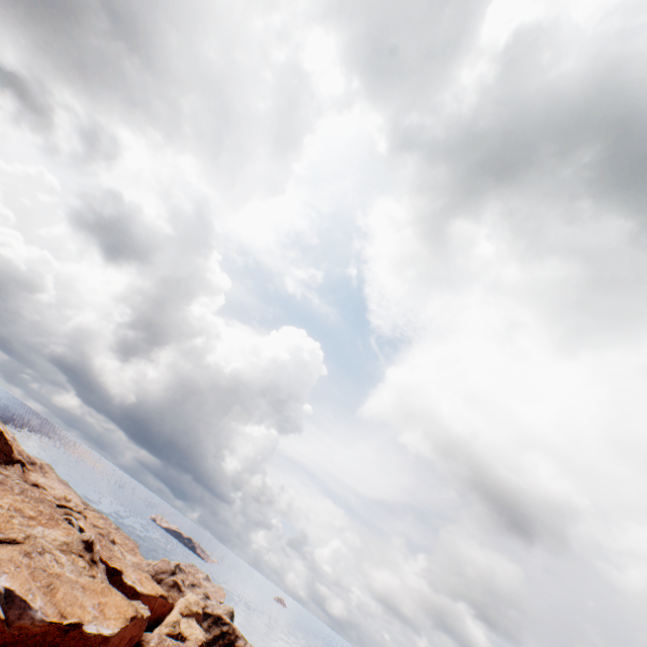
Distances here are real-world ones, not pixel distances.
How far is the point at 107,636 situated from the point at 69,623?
5.62 metres

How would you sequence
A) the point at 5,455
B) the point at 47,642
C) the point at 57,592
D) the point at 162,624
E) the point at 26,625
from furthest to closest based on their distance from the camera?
the point at 5,455, the point at 162,624, the point at 57,592, the point at 47,642, the point at 26,625

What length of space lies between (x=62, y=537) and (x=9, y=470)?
2559 cm

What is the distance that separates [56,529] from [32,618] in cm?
2962

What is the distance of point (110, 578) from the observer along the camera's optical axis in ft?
193

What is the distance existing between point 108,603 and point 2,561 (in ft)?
49.5

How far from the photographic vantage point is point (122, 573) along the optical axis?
5975cm

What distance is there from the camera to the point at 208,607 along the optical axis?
7650 cm

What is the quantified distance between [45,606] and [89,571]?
19.4 metres

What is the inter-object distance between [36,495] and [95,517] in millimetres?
21619

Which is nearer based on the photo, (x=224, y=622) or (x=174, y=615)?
(x=174, y=615)

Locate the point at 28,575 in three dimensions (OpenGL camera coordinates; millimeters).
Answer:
(-31086, -26607, -34125)

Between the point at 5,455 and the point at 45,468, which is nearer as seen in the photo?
the point at 5,455

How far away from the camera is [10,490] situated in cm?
5141

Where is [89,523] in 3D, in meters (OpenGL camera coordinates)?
(-45.69, -38.98, -63.16)

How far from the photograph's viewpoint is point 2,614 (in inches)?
1073

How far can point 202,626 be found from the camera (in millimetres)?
73125

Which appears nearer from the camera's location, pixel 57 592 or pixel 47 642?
pixel 47 642

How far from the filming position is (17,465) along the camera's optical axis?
6738 centimetres

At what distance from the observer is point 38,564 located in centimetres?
3719

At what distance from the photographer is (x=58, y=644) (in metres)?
32.1

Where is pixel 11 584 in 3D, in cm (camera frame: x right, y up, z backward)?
(-2805, -2350, -2909)

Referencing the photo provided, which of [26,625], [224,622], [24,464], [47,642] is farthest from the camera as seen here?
[224,622]
